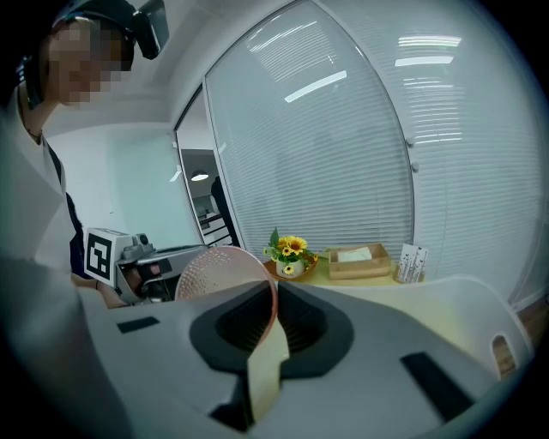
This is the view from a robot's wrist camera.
| less depth (the spot at (292, 247) vs the pinkish cup @ (219, 270)) | The pinkish cup @ (219, 270) |
| less depth (the spot at (377, 295) vs the spot at (170, 213)) | The spot at (377, 295) |
| less depth (the spot at (354, 189) vs the spot at (173, 179)) | The spot at (354, 189) |
| less depth (the spot at (238, 230) vs the spot at (349, 237)) | The spot at (349, 237) |
| the spot at (292, 247) to the pinkish cup @ (219, 270) dist | 39.4 cm |
